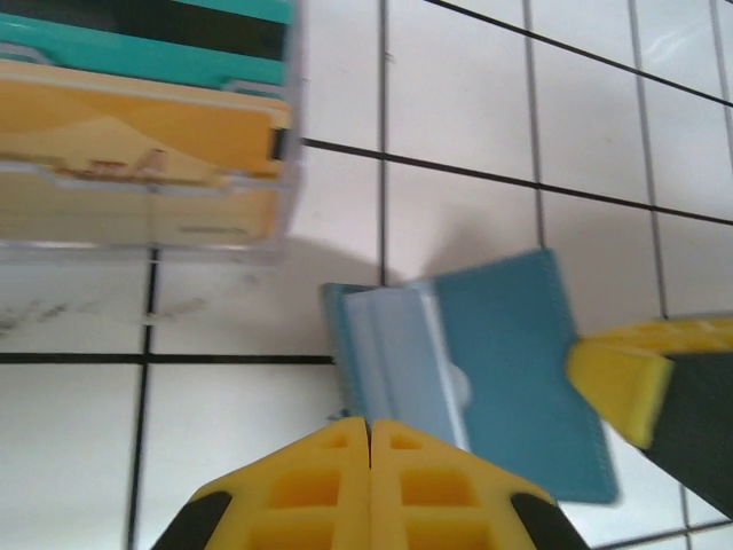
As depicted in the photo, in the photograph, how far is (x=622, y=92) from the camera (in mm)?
306

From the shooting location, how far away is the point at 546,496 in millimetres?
63

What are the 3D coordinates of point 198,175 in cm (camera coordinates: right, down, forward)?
(-5.8, -3.6, 15.8)

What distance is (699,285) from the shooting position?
0.306 m

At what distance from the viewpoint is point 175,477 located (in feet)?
0.555

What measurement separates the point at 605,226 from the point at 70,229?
280 millimetres

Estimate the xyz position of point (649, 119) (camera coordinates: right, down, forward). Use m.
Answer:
(0.200, -0.110, 0.313)

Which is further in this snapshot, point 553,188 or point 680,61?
point 680,61

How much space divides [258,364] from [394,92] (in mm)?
152

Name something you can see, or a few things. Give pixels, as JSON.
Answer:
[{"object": "light-blue sleeve", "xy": [395, 355]}]

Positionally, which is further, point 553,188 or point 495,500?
point 553,188

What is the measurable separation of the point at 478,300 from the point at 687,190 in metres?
0.225

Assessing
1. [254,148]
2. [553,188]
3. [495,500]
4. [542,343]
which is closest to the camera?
[495,500]

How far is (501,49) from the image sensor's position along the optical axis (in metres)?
0.268

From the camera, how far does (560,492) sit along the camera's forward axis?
0.181m

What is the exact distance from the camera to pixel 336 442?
82 mm

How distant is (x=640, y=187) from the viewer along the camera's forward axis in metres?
0.298

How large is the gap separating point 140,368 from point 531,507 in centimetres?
15.4
